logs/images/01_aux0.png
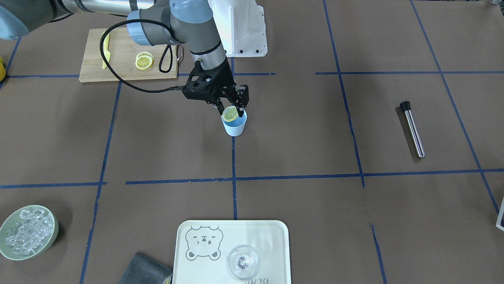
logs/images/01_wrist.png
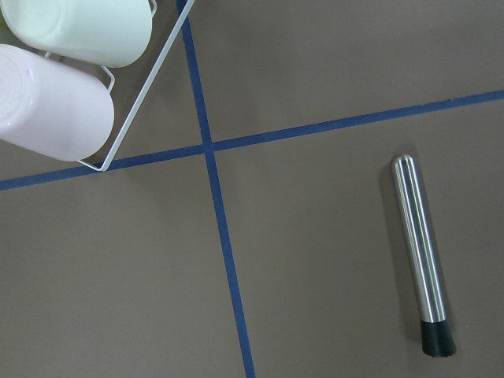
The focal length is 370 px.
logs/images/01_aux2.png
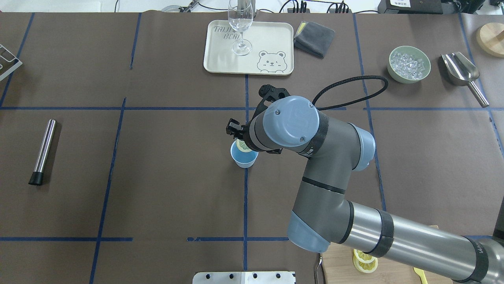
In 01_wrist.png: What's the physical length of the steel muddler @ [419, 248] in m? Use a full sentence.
From one end to the other, the steel muddler @ [419, 248] is roughly 0.209 meters.
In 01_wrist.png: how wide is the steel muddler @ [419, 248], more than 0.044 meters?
Nope.
